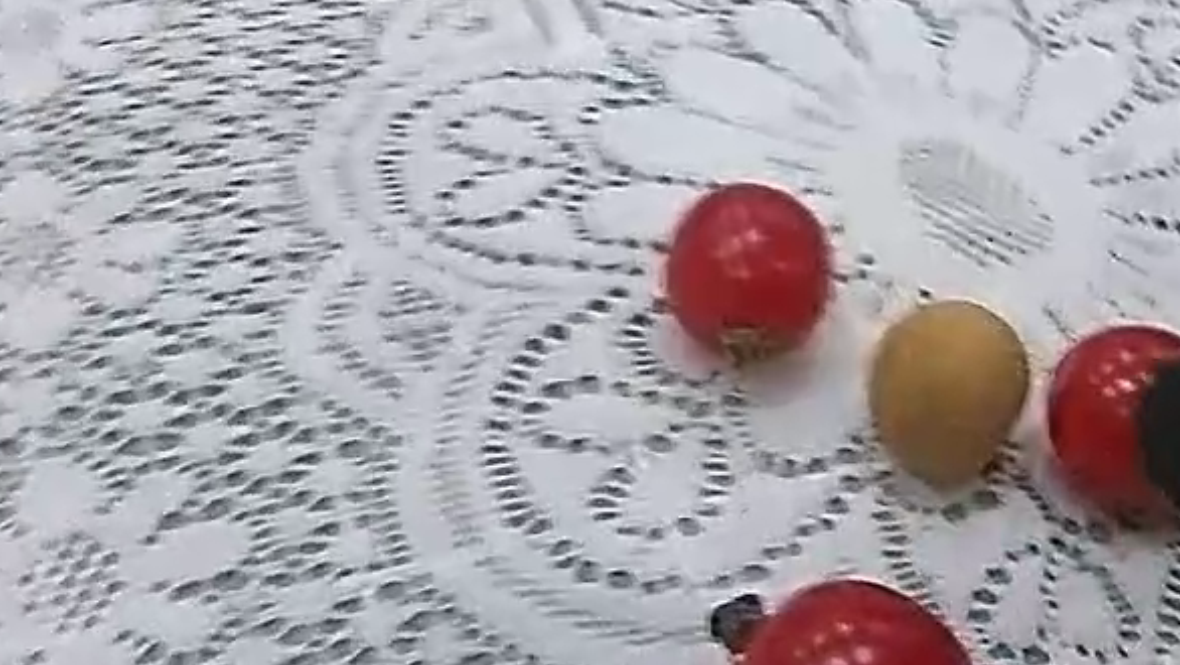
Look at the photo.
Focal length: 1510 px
> Is the tan round fruit @ (947, 381) too wide for fingers limited to a 2 inches opening?
No
> which way must the tan round fruit @ (947, 381) travel sideways to end up centred in the photo?
Left
